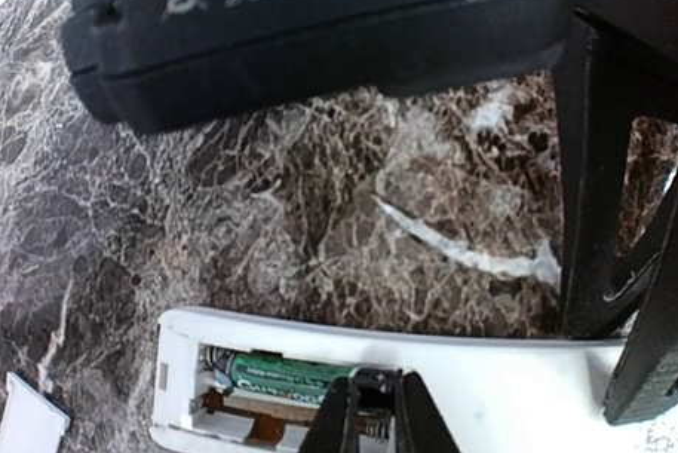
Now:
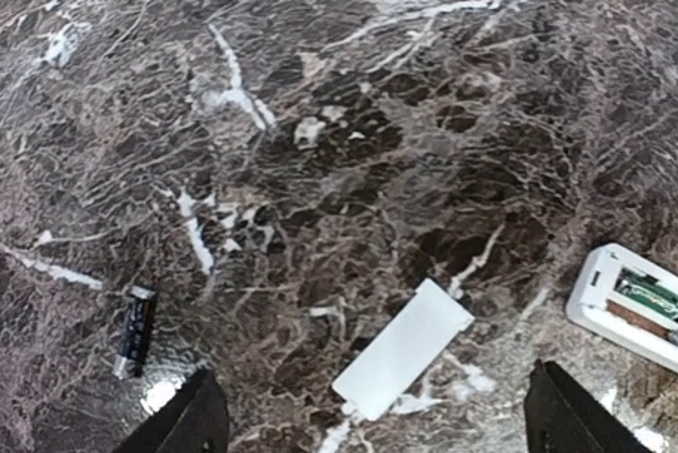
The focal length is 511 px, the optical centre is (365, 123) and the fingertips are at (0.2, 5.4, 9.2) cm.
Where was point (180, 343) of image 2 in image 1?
out of view
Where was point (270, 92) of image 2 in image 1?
out of view
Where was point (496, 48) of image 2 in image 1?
[47, 23]
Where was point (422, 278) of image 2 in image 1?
[8, 372]
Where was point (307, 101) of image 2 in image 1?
out of view
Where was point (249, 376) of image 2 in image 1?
out of view
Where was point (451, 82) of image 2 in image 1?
[1, 97]
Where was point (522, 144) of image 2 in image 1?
[80, 149]
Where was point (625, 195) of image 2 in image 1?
[247, 172]
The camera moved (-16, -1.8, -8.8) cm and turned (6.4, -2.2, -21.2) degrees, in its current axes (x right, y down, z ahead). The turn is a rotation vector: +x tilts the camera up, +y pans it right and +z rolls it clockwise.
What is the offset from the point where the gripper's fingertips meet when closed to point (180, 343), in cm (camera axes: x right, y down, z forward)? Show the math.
In image 1: out of view, so can't triangulate
Estimated depth ~ 19.8 cm
Right of the camera ~ -8.1 cm
Down from the camera ~ 9.6 cm
From the fingertips = (right, down, depth) - fingertips = (-8.1, 9.6, 19.8) - (0.2, 5.4, 9.2) = (-8.3, 4.2, 10.6) cm
Between the fingers? no
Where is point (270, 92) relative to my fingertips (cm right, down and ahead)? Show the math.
In image 1: out of view, so can't triangulate
Estimated depth ~ 24.6 cm
Right of the camera = (x - centre x) * depth / focal length = (270 - 365) * 24.6 / 511 = -4.6 cm
Down from the camera = (y - centre y) * depth / focal length = (92 - 123) * 24.6 / 511 = -1.5 cm
From the fingertips = (right, down, depth) - fingertips = (-4.6, -1.5, 24.6) - (0.2, 5.4, 9.2) = (-4.8, -6.9, 15.4) cm
Between the fingers? no
